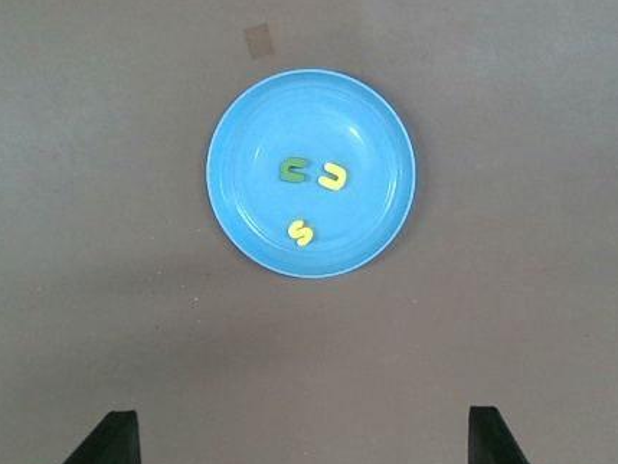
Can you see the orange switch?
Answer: nope
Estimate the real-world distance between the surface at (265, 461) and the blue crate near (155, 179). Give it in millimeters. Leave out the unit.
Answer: no blue crate visible
